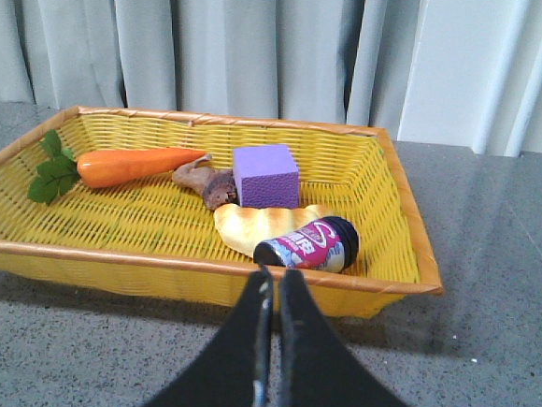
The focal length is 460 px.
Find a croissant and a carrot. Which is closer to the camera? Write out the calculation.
Croissant: at (243, 225), depth ≈ 41.6 cm
Carrot: at (101, 168), depth ≈ 49.6 cm
Depths: 41.6 < 49.6
Answer: croissant
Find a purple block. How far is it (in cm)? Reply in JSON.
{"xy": [265, 169], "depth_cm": 45.6}
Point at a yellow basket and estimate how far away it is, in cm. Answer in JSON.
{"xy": [141, 237], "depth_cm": 44.5}
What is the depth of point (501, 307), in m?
0.401
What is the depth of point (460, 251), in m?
0.471
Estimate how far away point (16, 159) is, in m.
0.459
